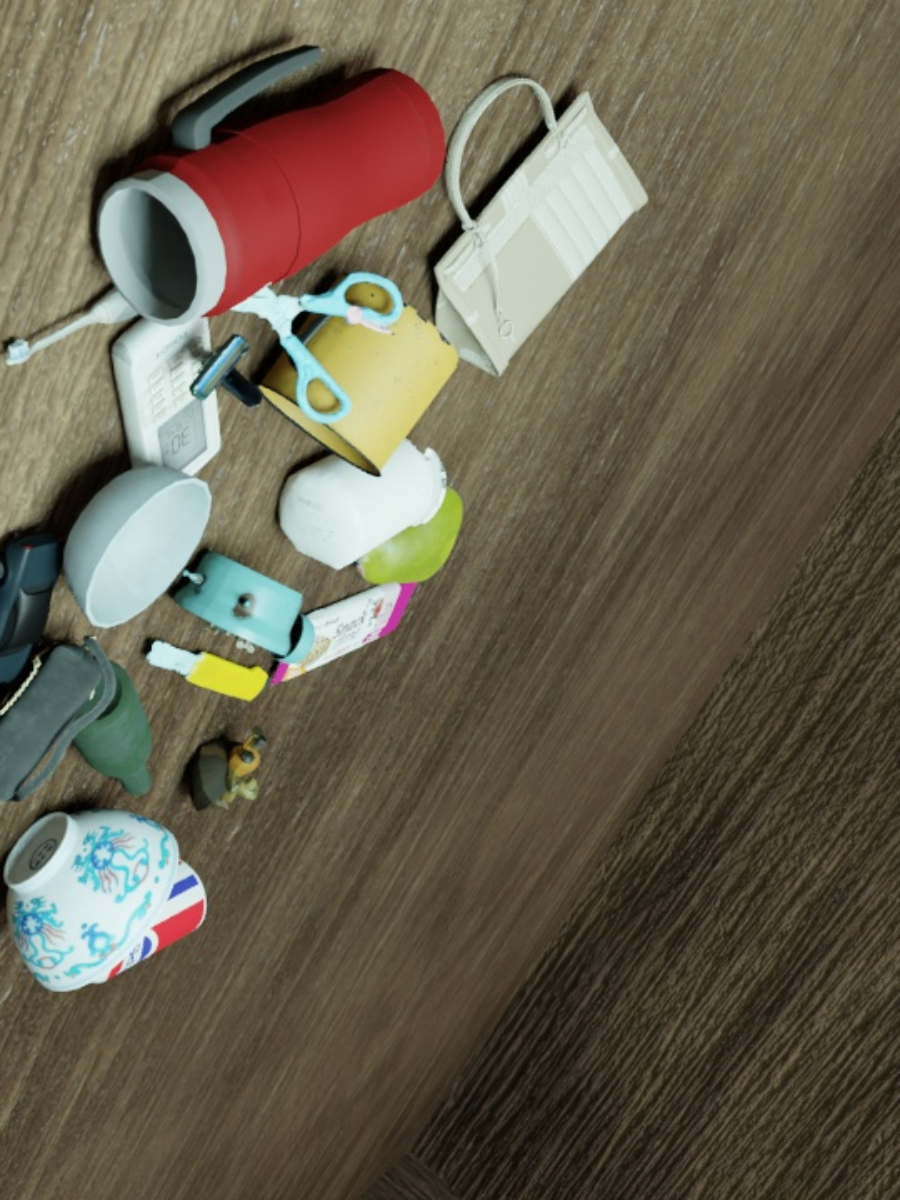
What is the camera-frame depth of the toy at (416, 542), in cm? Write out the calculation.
Edge pixels: (364, 579), (461, 499)
Actual size parallel to the image plane ≈ 10.5 cm
Size in the image = sqrt((461 - 364)^2 + (579 - 499)^2) = 126 px
Focal length ≈ 1530 px
Distance from the camera = focal length * actual size / size in the image = 1530 * 10.5 / 126 = 127.5 cm
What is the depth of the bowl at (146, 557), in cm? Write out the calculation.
Edge pixels: (196, 476), (86, 618)
Actual size parallel to the image plane ≈ 10.6 cm
Size in the image = sqrt((196 - 86)^2 + (618 - 476)^2) = 180 px
Distance from the camera = focal length * actual size / size in the image = 1530 * 10.6 / 180 = 90.1 cm
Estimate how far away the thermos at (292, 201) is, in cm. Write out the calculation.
Edge pixels: (110, 280), (422, 87)
Actual size parallel to the image plane ≈ 19.4 cm
Size in the image = sqrt((422 - 110)^2 + (280 - 87)^2) = 367 px
Distance from the camera = focal length * actual size / size in the image = 1530 * 19.4 / 367 = 80.9 cm
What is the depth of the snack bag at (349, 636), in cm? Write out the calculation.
Edge pixels: (269, 683), (416, 585)
Actual size parallel to the image plane ≈ 15.4 cm
Size in the image = sqrt((416 - 269)^2 + (683 - 585)^2) = 177 px
Distance from the camera = focal length * actual size / size in the image = 1530 * 15.4 / 177 = 133.1 cm
